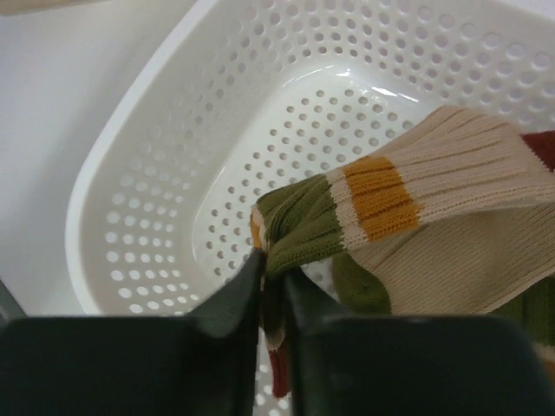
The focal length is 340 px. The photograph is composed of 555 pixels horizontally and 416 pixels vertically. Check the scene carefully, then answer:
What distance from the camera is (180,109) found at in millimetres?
212

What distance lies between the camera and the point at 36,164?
323mm

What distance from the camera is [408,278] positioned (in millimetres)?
179

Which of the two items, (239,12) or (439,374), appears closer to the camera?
(439,374)

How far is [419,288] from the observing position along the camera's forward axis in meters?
0.17

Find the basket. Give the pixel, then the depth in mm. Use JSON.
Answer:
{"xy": [139, 191], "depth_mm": 217}

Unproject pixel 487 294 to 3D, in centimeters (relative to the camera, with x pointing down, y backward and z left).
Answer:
(4.0, -15.5, -9.8)

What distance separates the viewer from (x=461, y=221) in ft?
0.54

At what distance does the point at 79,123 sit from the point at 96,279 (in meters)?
0.20

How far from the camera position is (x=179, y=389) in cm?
4.0

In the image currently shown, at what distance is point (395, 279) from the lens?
0.599 ft

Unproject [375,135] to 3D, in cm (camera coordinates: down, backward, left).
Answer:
(-5.0, -23.1, -6.8)

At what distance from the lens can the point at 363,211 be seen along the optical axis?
0.377 feet

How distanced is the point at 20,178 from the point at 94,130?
0.307 ft

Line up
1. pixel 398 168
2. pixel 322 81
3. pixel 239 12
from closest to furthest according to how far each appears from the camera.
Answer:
pixel 398 168
pixel 239 12
pixel 322 81

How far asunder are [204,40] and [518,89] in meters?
0.17

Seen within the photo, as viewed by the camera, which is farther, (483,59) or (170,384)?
(483,59)

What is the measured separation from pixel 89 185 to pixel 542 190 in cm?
21.0
